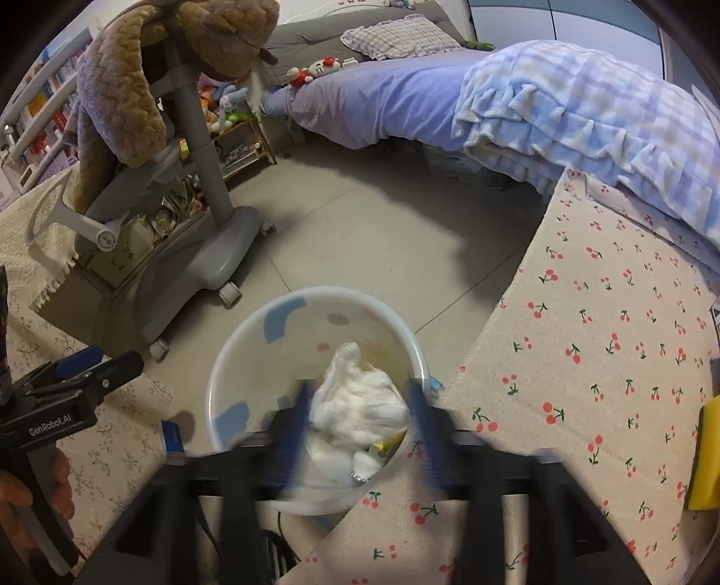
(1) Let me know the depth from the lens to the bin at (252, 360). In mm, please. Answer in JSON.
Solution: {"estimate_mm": 257}
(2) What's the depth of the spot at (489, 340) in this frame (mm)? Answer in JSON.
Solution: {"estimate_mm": 172}
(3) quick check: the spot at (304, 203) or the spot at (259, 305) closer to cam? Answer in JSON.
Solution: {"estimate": "spot at (259, 305)"}
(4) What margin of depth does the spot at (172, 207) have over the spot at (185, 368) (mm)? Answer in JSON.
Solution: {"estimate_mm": 467}
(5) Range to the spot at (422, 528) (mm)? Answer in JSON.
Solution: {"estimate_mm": 120}
